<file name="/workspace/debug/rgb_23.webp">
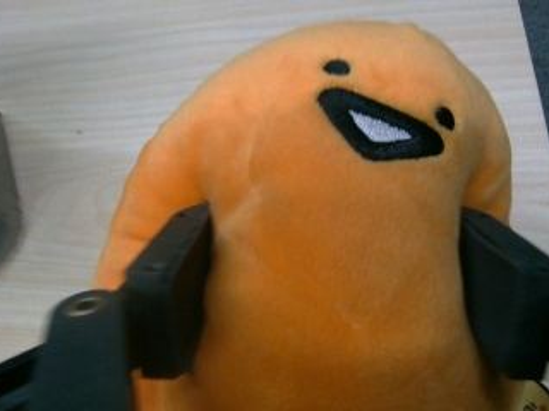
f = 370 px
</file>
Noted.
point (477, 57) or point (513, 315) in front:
Point (513, 315).
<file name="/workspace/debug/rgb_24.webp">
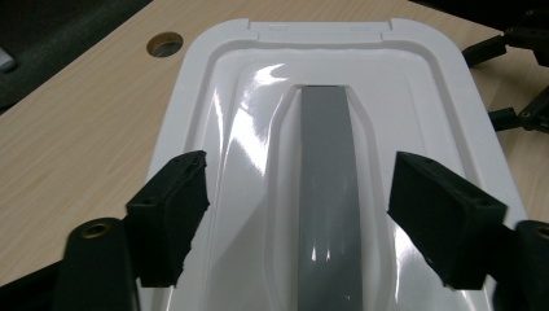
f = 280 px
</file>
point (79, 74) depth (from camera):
14.1 in.
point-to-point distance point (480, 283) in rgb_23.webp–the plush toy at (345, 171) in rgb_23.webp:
1.4 in.
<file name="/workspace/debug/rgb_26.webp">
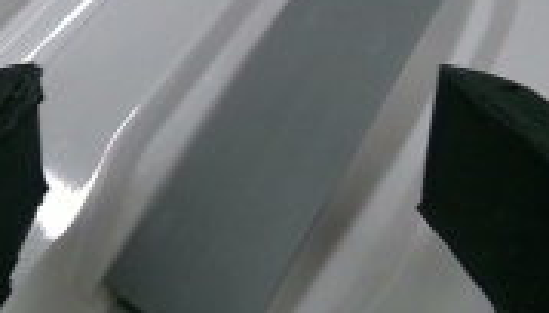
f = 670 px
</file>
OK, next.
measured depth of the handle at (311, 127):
6.3 in.
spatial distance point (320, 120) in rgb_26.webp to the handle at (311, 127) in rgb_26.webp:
0.1 in.
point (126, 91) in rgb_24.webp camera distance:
13.4 in.
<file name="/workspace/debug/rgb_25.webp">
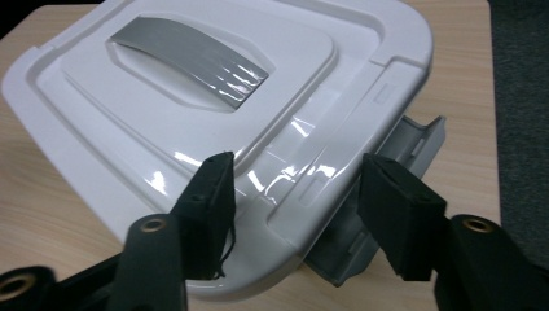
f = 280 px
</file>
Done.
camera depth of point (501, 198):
31.3 in.
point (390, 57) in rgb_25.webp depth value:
4.9 in.
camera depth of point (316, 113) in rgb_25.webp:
5.1 in.
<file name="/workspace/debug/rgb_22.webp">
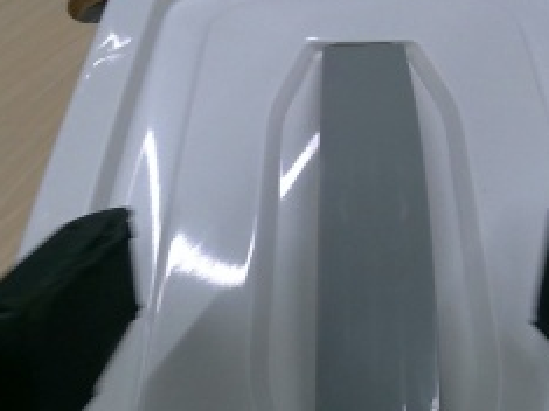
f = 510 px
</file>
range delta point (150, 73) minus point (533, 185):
1.3 in.
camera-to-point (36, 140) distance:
12.7 in.
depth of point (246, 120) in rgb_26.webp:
6.3 in.
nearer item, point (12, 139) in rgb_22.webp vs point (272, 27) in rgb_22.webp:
Point (272, 27) in rgb_22.webp.
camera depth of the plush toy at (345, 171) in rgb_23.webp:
2.9 in.
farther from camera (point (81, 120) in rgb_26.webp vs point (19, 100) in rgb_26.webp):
Point (81, 120) in rgb_26.webp.
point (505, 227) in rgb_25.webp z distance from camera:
29.9 in.
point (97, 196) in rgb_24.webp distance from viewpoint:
10.9 in.
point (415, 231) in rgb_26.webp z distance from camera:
7.2 in.
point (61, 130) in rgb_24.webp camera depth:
12.5 in.
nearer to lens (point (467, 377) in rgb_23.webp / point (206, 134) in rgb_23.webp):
Point (467, 377) in rgb_23.webp.
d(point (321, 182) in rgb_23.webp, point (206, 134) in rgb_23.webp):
1.3 in.
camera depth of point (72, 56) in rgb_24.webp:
51.8 in.
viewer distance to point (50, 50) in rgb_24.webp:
52.9 in.
